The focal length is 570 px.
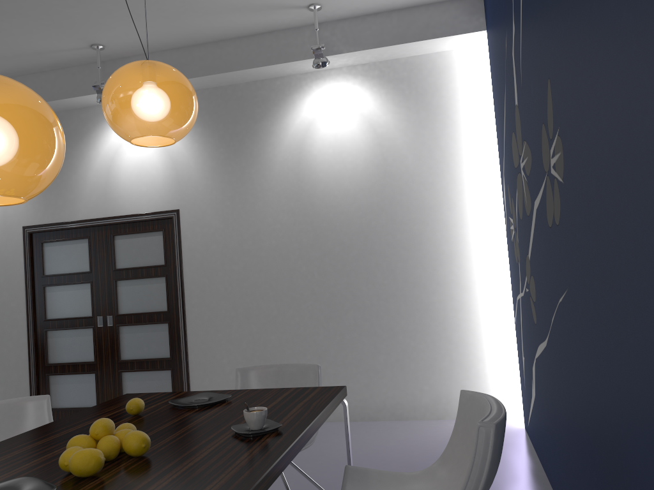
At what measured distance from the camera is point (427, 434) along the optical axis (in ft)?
14.6

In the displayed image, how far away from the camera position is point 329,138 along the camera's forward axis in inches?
204

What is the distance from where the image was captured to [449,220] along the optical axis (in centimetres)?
491

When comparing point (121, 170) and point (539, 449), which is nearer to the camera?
point (539, 449)

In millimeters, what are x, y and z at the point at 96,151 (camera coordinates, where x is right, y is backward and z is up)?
(-2324, -5700, 942)

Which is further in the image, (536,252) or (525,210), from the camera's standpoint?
(525,210)

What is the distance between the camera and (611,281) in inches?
63.7

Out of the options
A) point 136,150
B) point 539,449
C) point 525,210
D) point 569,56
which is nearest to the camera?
point 569,56

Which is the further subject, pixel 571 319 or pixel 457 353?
pixel 457 353

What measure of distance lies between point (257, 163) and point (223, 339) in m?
1.68

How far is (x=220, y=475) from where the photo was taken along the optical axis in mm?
1498

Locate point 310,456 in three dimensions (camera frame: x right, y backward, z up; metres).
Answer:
(-0.12, -4.13, -1.54)

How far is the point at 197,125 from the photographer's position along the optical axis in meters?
5.47

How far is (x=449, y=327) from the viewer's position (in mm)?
4875

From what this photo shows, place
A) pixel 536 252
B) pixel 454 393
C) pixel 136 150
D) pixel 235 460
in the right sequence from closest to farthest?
1. pixel 235 460
2. pixel 536 252
3. pixel 454 393
4. pixel 136 150

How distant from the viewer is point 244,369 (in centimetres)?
331

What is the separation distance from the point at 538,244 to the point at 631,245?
4.98 ft

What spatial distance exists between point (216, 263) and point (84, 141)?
74.9 inches

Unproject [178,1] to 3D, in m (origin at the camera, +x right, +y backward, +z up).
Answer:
(-1.15, -4.37, 1.88)

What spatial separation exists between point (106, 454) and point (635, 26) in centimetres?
178

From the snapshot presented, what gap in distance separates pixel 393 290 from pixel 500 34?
2265mm

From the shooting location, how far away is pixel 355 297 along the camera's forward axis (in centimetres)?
507

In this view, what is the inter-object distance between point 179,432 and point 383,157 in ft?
11.7
